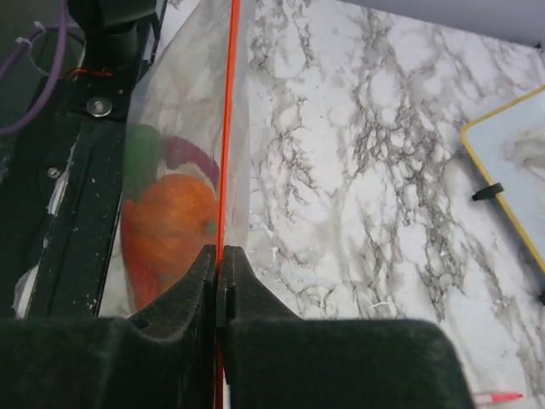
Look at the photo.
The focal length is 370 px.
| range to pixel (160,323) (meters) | 0.072 |
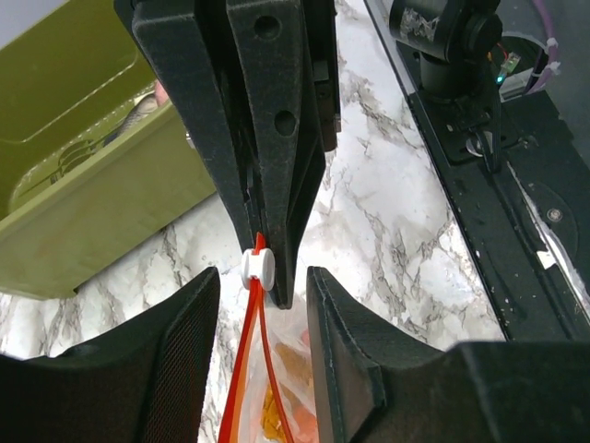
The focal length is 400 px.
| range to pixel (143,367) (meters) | 0.064 |
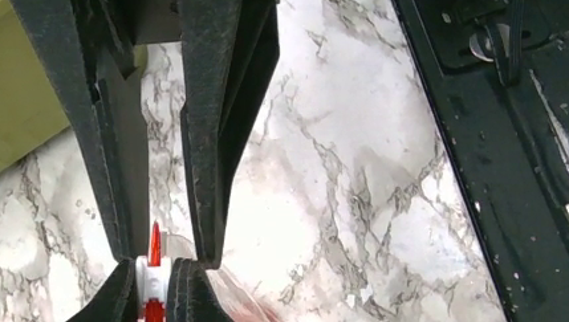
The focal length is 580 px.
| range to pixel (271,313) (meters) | 0.379 |
